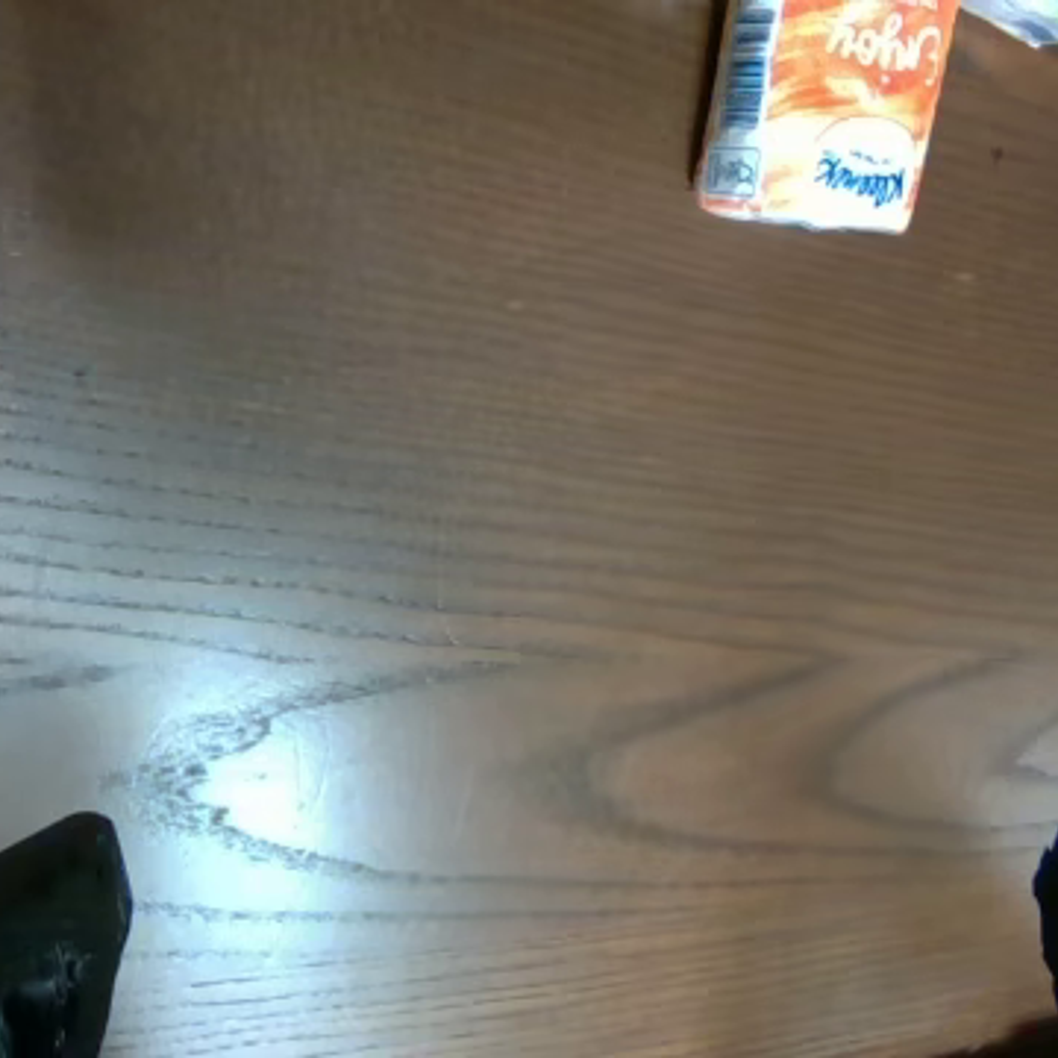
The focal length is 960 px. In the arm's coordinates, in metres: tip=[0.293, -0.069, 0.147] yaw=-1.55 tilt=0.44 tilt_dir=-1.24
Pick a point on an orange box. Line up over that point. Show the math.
Orange box: pixel (833, 63)
Where the gripper would land: (302, 473)
Offset right in the picture ~ 0.122 m
Offset up in the picture ~ 0.095 m
Picture right, in the arm's axes = (cos(yaw), sin(yaw)) = (cos(-1.55), sin(-1.55)) = (0.021, -1.000)
Picture up, in the arm's axes = (-sin(yaw), cos(yaw)) = (1.000, 0.021)
Move = offset right * picture right + offset up * picture up = 0.122 * (0.021, -1.000) + 0.095 * (1.000, 0.021) = (0.098, -0.120) m
Target = tip + move = (0.293, -0.069) + (0.098, -0.120) = (0.391, -0.189) m
Distance to move = sqrt(0.098**2 + (-0.120)**2) = 0.155 m
Already lined up (within 0.02 m)? 0.155 >= 0.02, so no
